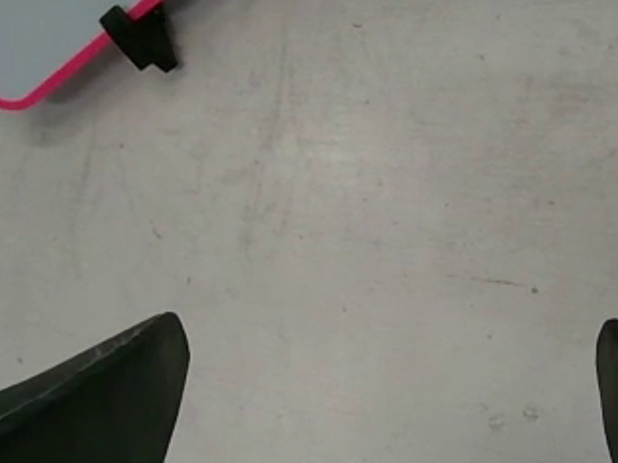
viewer distance to the spot at (309, 67): 14 inches
the spot at (67, 38) range from camera: 16 inches
the spot at (44, 397) distance from lens: 4 inches
